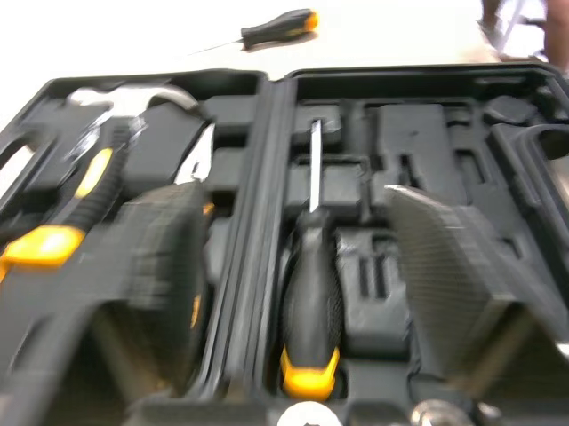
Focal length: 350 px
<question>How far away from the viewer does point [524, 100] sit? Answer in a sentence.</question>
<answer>Point [524, 100] is at a depth of 23.7 centimetres.</answer>
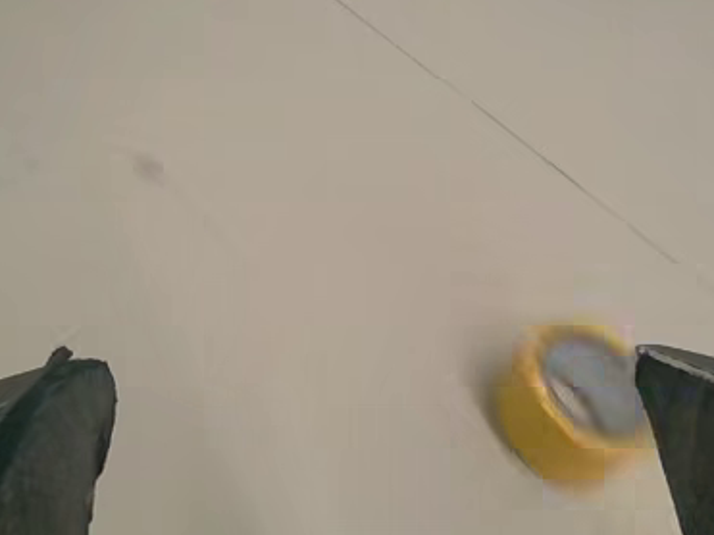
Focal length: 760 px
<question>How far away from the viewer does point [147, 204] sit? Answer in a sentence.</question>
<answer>Point [147, 204] is at a depth of 20.5 centimetres.</answer>
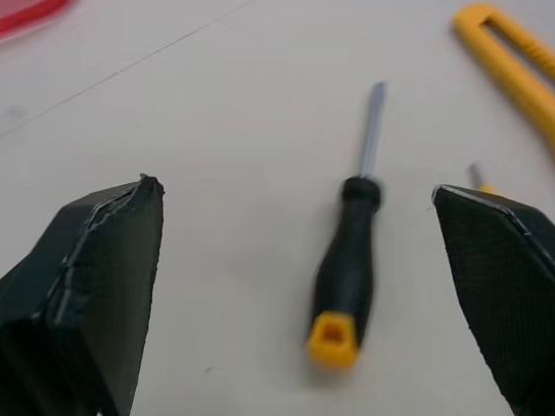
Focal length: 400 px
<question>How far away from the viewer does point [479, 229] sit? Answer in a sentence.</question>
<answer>Point [479, 229] is at a depth of 7.8 centimetres.</answer>
